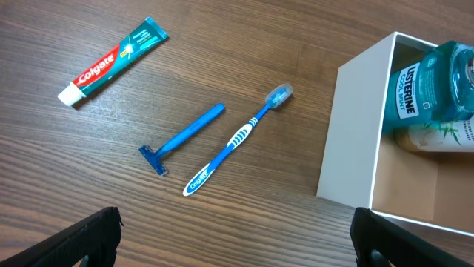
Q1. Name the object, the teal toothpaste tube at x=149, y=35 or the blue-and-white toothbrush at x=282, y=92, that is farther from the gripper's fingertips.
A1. the teal toothpaste tube

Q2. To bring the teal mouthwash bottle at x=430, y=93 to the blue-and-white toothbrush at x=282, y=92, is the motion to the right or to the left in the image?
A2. left

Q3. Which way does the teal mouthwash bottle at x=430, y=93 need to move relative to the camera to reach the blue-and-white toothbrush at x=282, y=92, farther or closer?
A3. farther

